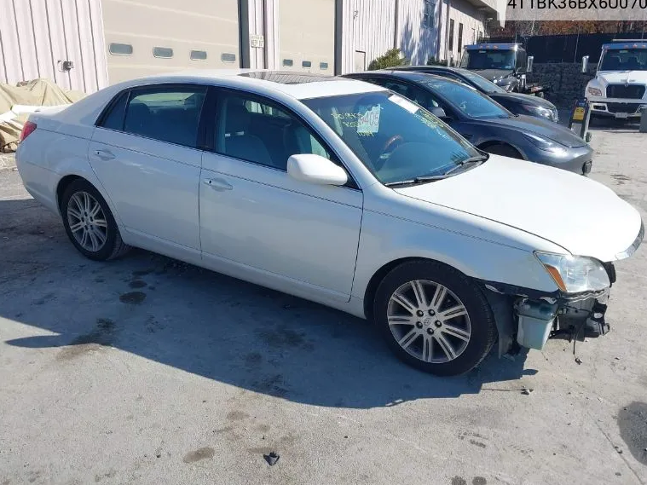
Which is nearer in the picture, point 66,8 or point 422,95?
point 422,95

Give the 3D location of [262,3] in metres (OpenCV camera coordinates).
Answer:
(-1.44, -5.62, 13.54)

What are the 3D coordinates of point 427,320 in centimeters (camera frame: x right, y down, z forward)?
(62, 47, 338)

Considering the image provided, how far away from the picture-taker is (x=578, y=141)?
7.37 m

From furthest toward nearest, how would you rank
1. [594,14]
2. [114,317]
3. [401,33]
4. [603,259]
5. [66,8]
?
[594,14] > [401,33] > [66,8] > [114,317] > [603,259]

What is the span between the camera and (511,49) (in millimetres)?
17420

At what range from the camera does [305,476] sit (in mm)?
2647

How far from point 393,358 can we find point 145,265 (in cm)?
247

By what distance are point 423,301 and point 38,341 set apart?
2492 mm

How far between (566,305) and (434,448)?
1.06m

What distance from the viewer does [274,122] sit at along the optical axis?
3.89 m

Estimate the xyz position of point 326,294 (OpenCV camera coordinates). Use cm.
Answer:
(2, 34, 371)

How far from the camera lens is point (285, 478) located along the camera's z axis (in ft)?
8.66

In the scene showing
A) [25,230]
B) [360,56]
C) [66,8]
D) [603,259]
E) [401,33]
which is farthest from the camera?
[401,33]

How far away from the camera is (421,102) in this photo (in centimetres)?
756

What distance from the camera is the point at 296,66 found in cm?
1547

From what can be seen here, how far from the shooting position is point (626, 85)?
15.9 metres

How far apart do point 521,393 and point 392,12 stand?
20.3m

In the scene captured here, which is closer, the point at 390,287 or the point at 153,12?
the point at 390,287

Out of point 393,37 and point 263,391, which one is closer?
point 263,391

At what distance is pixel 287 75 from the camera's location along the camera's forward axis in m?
4.59

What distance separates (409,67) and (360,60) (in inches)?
329

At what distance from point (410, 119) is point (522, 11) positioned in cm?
4022
